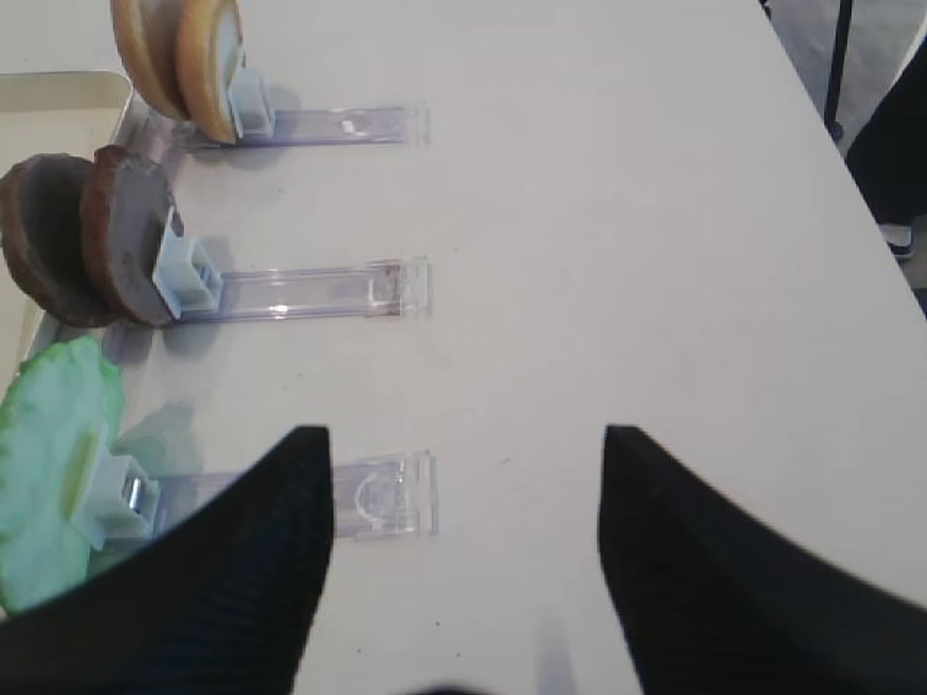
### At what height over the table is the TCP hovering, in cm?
20

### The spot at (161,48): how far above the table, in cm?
8

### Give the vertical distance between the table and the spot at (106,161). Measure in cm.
10

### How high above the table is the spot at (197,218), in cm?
0

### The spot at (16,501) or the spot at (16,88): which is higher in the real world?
spot at (16,501)

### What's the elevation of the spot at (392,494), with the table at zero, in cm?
0

